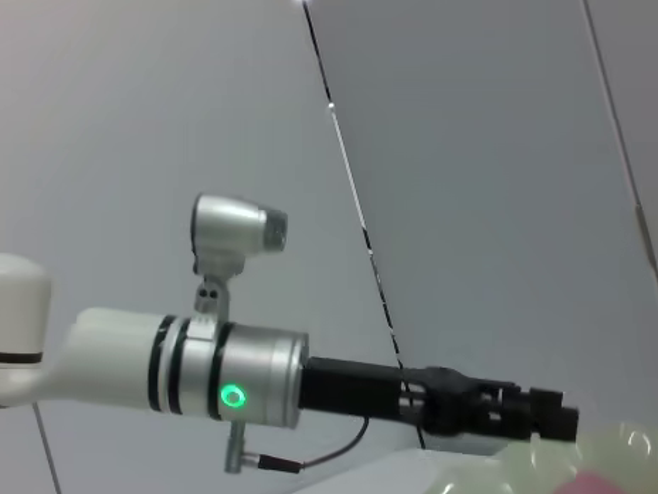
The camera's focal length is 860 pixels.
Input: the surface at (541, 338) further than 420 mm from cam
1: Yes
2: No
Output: 1
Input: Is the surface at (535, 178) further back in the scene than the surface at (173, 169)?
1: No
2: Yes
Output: 1
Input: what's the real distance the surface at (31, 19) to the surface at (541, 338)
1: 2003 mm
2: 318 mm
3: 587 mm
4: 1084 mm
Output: 3
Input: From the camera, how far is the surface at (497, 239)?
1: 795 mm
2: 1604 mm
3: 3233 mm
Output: 1
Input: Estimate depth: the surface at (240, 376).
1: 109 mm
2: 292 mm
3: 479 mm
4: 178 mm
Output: 3
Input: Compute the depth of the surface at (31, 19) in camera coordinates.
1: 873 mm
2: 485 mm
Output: 1
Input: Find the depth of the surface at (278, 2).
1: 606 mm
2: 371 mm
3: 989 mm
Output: 3
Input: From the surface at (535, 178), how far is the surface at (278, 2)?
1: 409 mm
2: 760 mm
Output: 1
